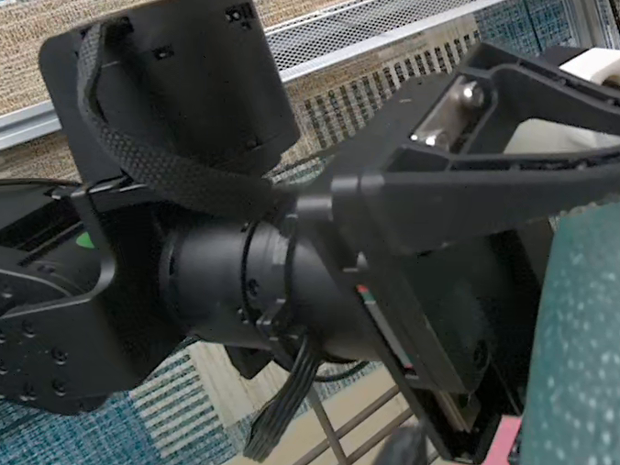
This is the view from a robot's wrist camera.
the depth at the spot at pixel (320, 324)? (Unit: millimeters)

203

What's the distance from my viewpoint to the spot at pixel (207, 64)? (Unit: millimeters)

213

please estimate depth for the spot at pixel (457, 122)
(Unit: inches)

6.1

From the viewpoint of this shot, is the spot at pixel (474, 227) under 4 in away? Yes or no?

no

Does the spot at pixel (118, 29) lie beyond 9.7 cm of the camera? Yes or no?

yes

